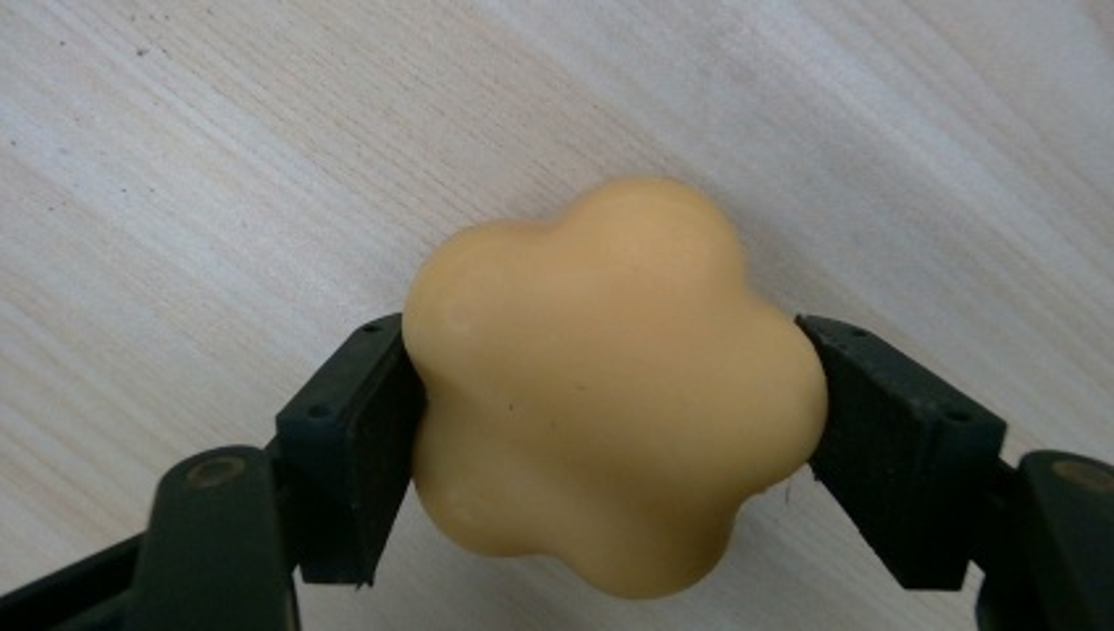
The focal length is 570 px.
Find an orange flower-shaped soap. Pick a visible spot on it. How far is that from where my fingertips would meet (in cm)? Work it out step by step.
Where the fingertips would meet: pixel (601, 348), depth ≈ 11.2 cm
Orange flower-shaped soap: pixel (623, 379), depth ≈ 6.7 cm
Ahead = object depth - fingertip depth = 6.7 - 11.2 = -4.5 cm
Right of the fingertips ≈ -0.1 cm
Down from the fingertips ≈ 0.1 cm
Total distance = sqrt(ahead^2 + right^2 + down^2) = sqrt((-4.5)^2 + (-0.1)^2 + 0.1^2) = 4.5 cm
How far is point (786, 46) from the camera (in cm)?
11.0
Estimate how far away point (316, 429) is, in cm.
6.4
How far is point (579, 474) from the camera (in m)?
0.070
